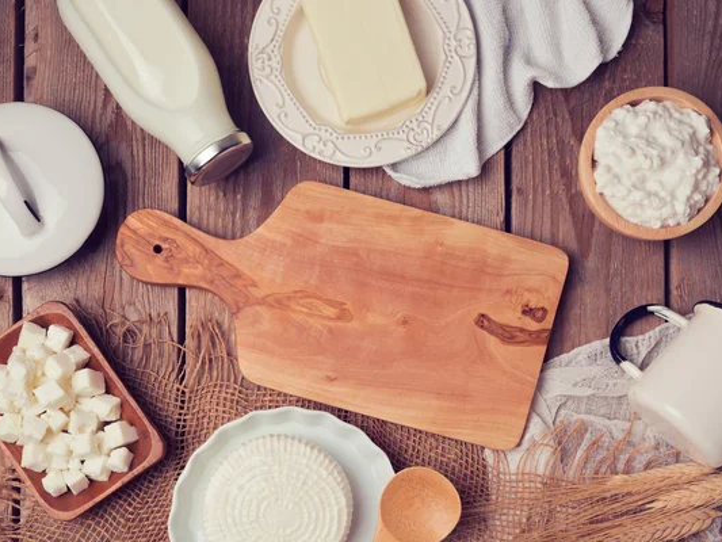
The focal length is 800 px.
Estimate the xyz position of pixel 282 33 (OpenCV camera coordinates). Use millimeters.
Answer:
(-93, -283, 953)

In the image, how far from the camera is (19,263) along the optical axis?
36.1 inches

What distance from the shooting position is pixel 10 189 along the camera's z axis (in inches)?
34.0

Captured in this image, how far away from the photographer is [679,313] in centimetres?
99

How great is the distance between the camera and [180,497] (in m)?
0.92

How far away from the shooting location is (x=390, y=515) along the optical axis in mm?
906

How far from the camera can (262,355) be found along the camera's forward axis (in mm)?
956

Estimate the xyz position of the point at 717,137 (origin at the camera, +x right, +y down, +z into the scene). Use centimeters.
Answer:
(41, -15, 92)

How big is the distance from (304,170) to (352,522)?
0.43 m

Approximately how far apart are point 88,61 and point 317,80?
292 mm

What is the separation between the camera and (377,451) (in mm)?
933

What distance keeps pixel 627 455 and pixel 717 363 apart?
171 millimetres

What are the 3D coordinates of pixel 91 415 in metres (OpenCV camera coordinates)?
(-0.31, 0.16, 0.91)

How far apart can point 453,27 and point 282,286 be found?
37 centimetres

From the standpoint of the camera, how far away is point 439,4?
96 cm

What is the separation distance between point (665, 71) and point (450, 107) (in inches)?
11.4

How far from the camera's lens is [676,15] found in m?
1.02

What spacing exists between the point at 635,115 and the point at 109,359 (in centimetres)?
68
